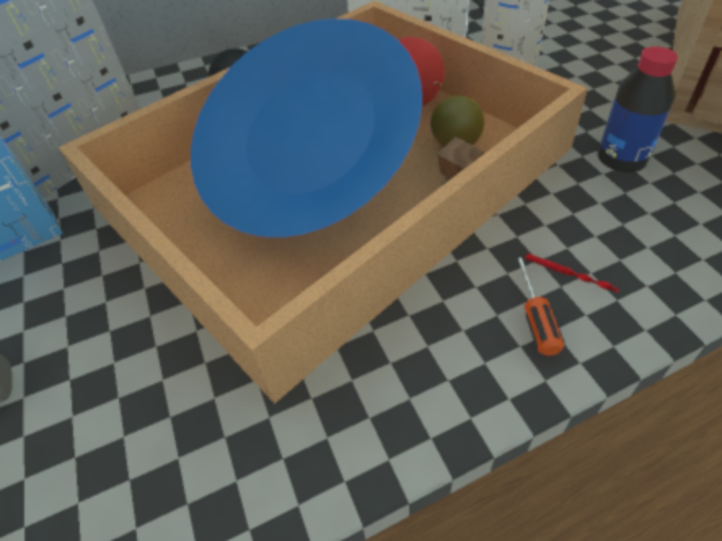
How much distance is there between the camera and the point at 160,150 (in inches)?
21.59

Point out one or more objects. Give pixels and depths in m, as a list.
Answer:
- screwdriver (541, 321): 0.403 m
- bottle (639, 111): 0.472 m

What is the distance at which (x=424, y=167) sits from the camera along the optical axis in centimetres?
54.8

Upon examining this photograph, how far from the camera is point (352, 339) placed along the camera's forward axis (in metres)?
0.429

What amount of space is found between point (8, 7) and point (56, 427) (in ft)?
1.150

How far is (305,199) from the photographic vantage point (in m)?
0.453

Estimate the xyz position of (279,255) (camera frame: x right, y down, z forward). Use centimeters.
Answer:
(-7.3, -1.5, 48.6)

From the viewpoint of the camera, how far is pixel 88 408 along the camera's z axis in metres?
0.410

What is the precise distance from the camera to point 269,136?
0.493 metres

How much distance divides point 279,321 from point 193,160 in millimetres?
218

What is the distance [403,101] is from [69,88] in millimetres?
337

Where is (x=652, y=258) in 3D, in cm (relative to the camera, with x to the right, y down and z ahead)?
(25.8, -1.1, 45.7)

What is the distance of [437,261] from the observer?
0.469 metres

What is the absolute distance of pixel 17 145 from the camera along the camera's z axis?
51.4 cm
